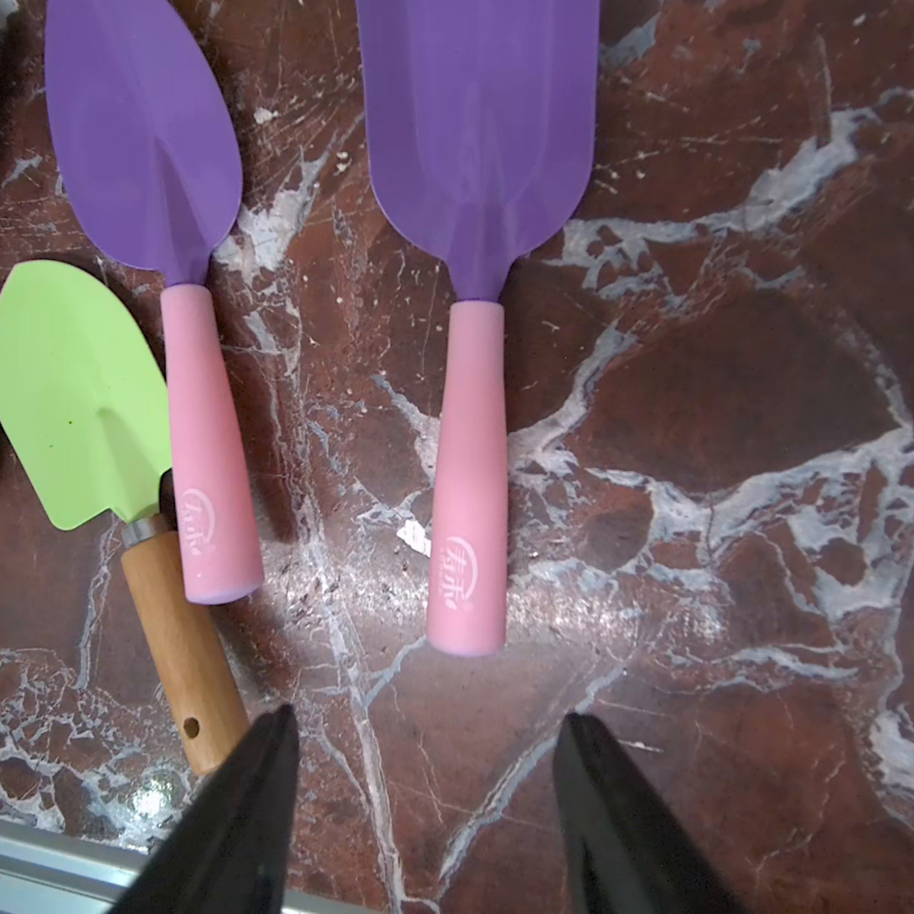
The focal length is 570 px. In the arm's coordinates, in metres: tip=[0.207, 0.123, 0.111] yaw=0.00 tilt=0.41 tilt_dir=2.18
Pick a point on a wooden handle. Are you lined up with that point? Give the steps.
Wooden handle: at (193, 668)
Where the gripper would land: (490, 560)
Gap right in the picture ≈ -0.105 m
Gap up in the picture ≈ -0.048 m
Picture right, in the arm's axes = (cos(yaw), sin(yaw)) = (cos(0.00), sin(0.00)) = (1.000, 0.000)
Picture up, in the arm's axes = (-sin(yaw), cos(yaw)) = (0.000, 1.000)
Move = gap right · picture right + gap up · picture up = -0.105 · (1.000, 0.000) + (-0.048) · (0.000, 1.000) = (-0.105, -0.048) m
Target = tip + move = (0.207, 0.123) + (-0.105, -0.048) = (0.102, 0.075) m
Distance to move = √((-0.105)² + (-0.048)²) = 0.115 m
Lined up (within 0.02 m)? 0.115 ≥ 0.02, so no
